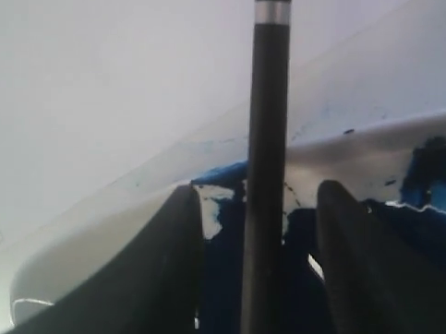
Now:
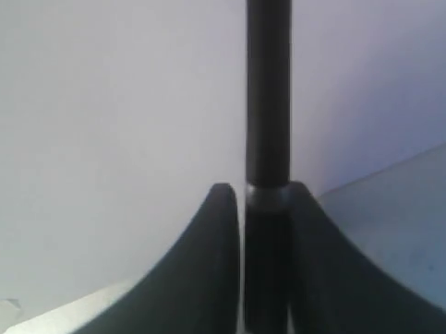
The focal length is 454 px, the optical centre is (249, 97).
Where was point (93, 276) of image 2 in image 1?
[82, 185]
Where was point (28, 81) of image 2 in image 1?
[23, 2]
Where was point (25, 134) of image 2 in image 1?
[17, 54]
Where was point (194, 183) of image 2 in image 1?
[184, 75]
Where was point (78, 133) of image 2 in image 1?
[73, 45]
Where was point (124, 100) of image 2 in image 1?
[119, 7]
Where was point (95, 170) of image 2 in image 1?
[88, 79]
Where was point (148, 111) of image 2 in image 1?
[142, 14]
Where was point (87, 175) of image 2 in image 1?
[79, 85]
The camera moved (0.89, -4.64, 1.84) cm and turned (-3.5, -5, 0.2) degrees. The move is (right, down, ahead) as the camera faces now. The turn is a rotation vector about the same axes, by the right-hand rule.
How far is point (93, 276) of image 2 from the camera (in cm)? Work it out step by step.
In image 1: (82, 185)
Lens distortion: small
With the camera's turn undone = (82, 185) rotated by (3.5, 5, -0.2) degrees = (127, 155)
Disparity in y = 155 − 276 = -121 px
Pixels from centre = 155 − 97 = 58 px
Depth = (focal length × move down − pixels from centre × move ahead) ÷ disparity = (454 × (-4.64) − 58 × 1.84) ÷ (-121) = (-2106.56 − 106.72) ÷ (-121) = -2213.28 ÷ (-121) = 18.3 cm
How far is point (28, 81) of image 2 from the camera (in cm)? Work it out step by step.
In image 1: (23, 2)
Lens distortion: small
With the camera's turn undone = (23, 2) rotated by (3.5, 5, -0.2) degrees = (67, -22)
Disparity in y = -22 − 81 = -103 px
Pixels from centre = -22 − 97 = -119 px
Depth = (focal length × move down − pixels from centre × move ahead) ÷ disparity = (454 × (-4.64) − (-119) × 1.84) ÷ (-103) = (-2106.56 − (-218.96)) ÷ (-103) = -1887.6 ÷ (-103) = 18.3 cm
